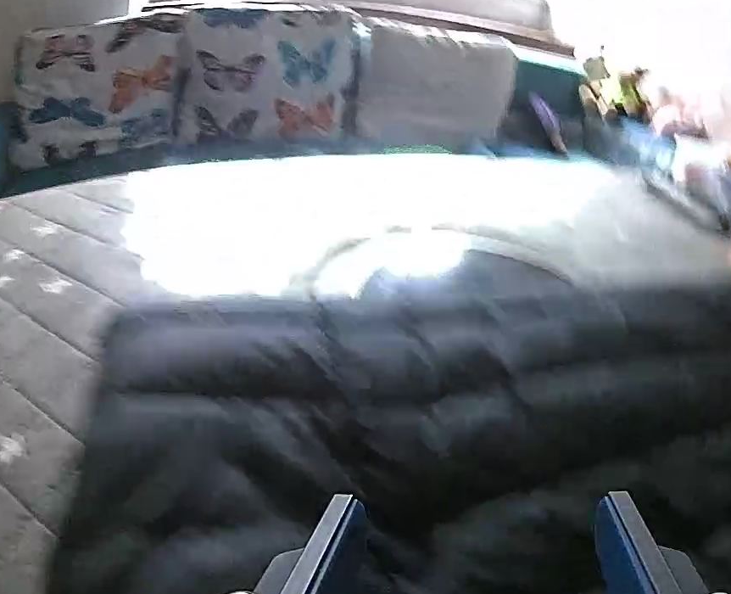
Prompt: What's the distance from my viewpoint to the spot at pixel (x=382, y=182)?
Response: 647 millimeters

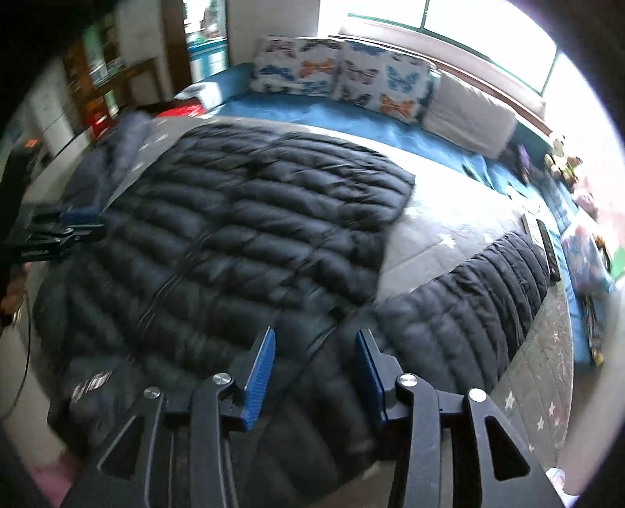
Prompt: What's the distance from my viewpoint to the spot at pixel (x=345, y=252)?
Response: 233 millimeters

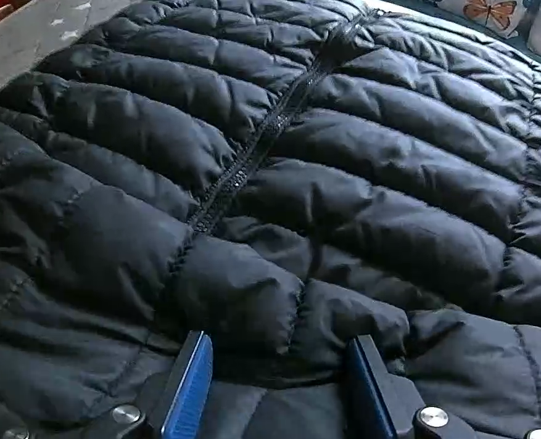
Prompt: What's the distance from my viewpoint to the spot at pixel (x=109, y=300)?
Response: 113 millimeters

